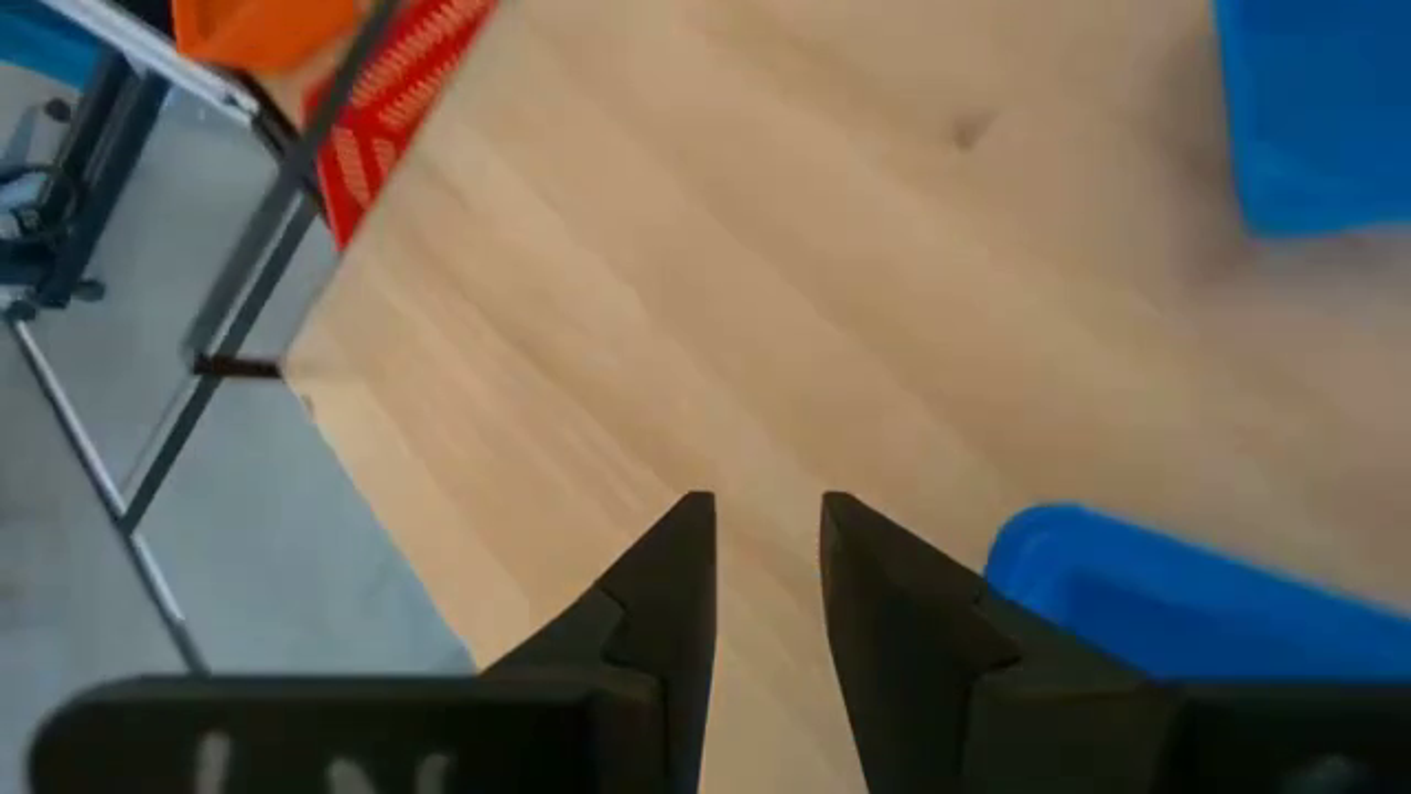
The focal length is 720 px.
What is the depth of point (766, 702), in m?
0.19
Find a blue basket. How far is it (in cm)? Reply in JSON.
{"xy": [1187, 614], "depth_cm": 14.7}
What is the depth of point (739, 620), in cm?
19.0
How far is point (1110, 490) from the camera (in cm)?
15.5
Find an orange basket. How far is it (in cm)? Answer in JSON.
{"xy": [243, 34], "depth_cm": 45.6}
